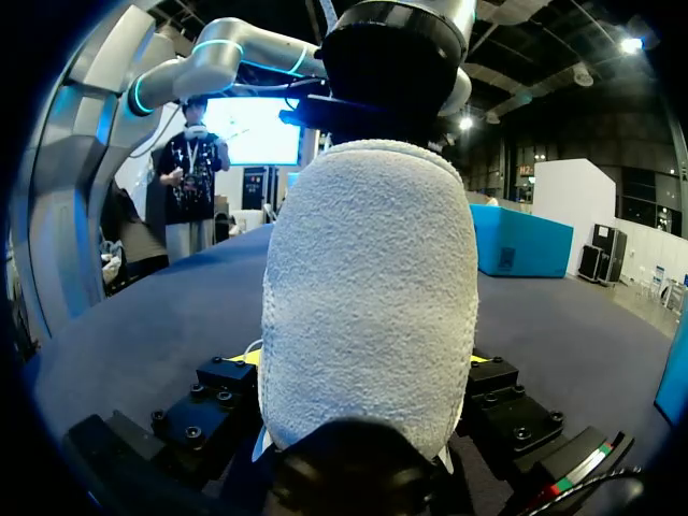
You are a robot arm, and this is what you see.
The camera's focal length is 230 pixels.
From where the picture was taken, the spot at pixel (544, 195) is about 3.92 m away.
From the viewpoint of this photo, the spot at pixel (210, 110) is 1.32 m away.
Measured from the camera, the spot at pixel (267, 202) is 4.04 m away.
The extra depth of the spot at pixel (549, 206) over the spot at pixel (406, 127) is 3.69 m.
